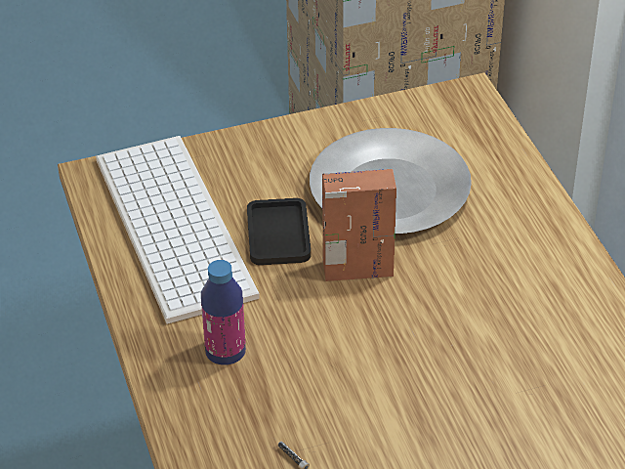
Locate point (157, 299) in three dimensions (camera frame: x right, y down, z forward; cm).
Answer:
(-20.7, 8.7, 209.4)

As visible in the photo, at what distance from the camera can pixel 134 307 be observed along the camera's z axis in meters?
2.100

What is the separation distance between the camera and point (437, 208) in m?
2.224

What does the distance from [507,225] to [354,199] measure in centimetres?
28.3

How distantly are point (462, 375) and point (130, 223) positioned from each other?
20.76 inches

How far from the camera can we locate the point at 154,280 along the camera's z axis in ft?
6.943

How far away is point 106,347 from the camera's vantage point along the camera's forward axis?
3290 mm

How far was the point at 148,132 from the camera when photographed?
381.2 centimetres

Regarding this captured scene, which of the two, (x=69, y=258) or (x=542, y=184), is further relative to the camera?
(x=69, y=258)

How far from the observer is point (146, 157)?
7.550 feet

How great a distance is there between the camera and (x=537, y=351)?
203.3 centimetres

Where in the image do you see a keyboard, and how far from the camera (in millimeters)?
(171, 224), 2195 millimeters

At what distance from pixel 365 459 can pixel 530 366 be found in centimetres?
26.3

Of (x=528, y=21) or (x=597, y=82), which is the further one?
(x=528, y=21)

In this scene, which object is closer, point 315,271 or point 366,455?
point 366,455

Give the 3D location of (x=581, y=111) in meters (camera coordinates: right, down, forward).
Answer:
(0.545, -0.248, 3.174)

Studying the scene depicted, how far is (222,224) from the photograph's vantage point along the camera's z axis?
2198 millimetres

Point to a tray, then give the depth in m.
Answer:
[278, 232], 2.201 m

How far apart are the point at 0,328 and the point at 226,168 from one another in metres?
1.194
